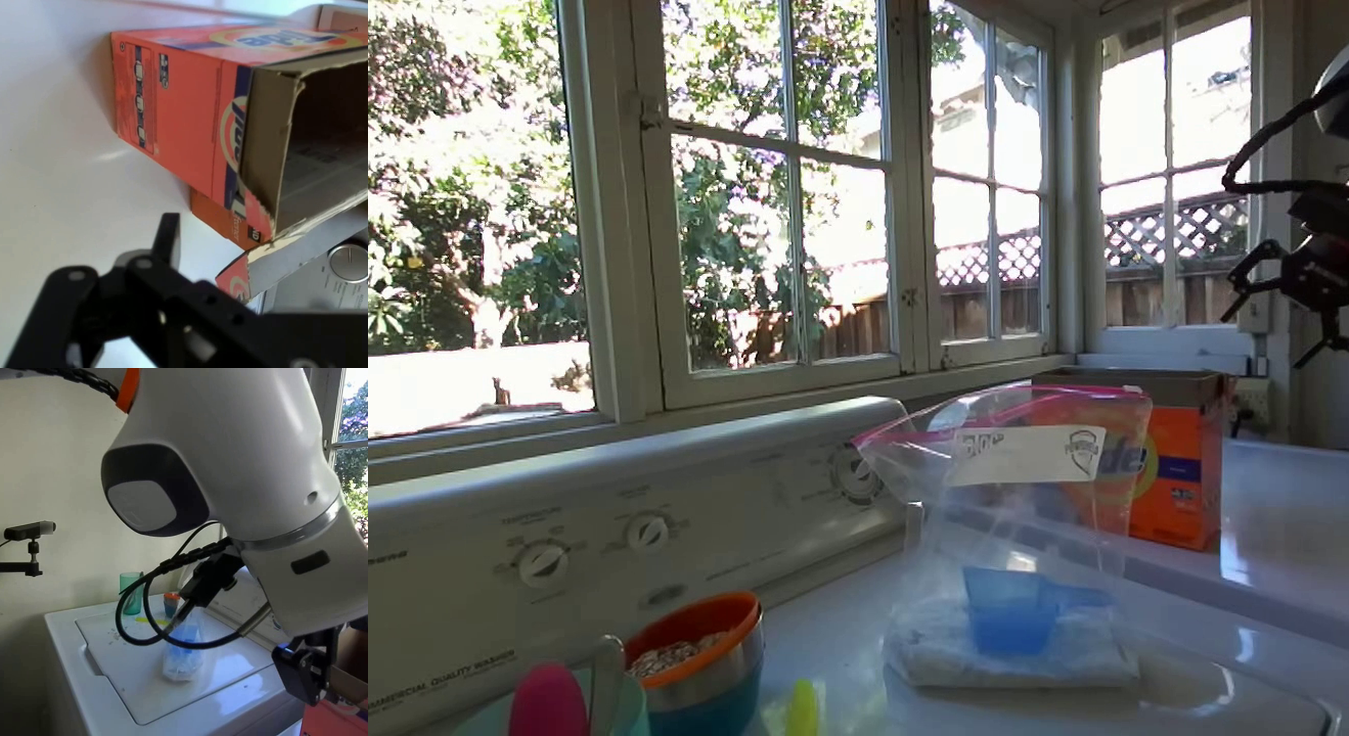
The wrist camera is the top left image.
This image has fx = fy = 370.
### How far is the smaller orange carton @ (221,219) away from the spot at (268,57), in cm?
22.7

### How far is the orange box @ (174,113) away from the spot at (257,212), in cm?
10.6

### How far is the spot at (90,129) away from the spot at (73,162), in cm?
3.6

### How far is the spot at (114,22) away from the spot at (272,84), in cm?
19.9

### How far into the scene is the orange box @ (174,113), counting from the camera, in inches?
11.5

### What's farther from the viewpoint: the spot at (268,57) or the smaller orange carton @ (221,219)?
smaller orange carton @ (221,219)

